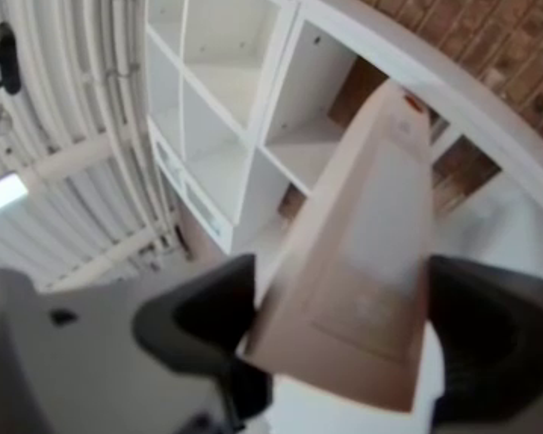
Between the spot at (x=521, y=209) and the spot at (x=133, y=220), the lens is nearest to the spot at (x=521, y=209).
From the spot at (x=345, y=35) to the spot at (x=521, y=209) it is 44.6 cm.
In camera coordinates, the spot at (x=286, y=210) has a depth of 112.5 cm.
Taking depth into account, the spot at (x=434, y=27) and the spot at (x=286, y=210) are 95.3 cm apart.
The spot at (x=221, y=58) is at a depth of 54.9 cm.
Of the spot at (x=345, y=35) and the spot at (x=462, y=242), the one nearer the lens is the spot at (x=345, y=35).
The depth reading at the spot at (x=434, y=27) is 27.6 cm.
